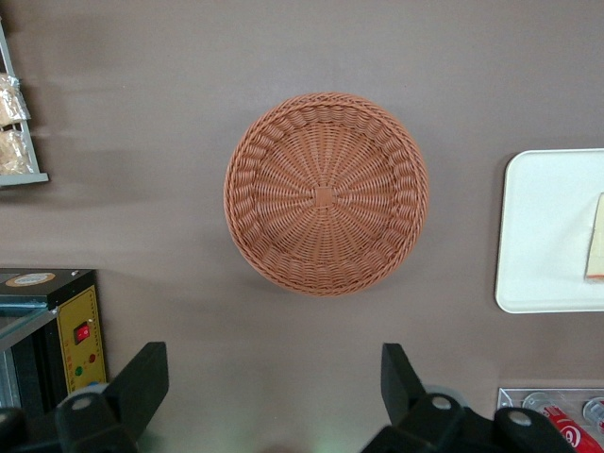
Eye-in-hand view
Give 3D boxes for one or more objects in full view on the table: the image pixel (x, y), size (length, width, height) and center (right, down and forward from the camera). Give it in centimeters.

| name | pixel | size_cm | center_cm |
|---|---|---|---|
| round wicker basket | [327, 193] | [28.3, 28.3, 5.9] | [3.4, -4.4, 55.1] |

